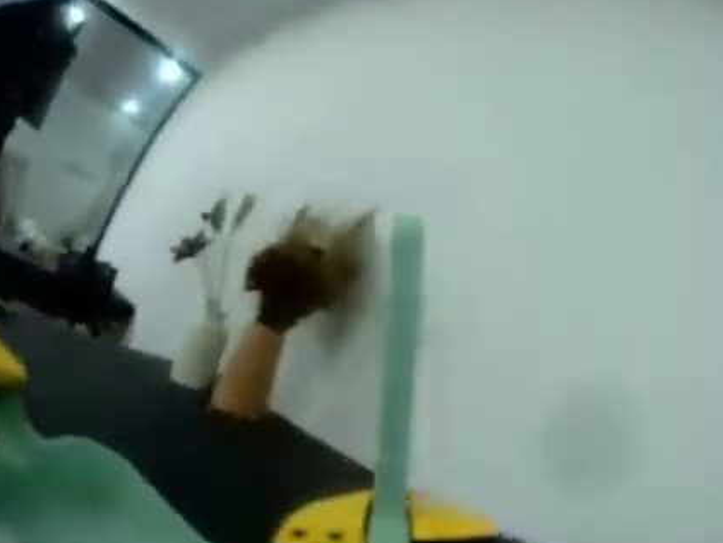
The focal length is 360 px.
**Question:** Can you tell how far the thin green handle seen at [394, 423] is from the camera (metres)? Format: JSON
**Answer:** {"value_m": 0.080}

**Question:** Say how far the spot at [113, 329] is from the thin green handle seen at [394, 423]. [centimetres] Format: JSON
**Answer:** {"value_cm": 144.8}

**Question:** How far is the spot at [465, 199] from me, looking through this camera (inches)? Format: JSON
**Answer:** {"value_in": 21.9}

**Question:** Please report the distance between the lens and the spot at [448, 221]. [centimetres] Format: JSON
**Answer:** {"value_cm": 55.9}

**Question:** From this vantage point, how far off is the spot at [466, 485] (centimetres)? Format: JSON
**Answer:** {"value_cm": 38.2}

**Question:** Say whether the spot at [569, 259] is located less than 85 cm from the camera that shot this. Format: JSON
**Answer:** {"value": true}

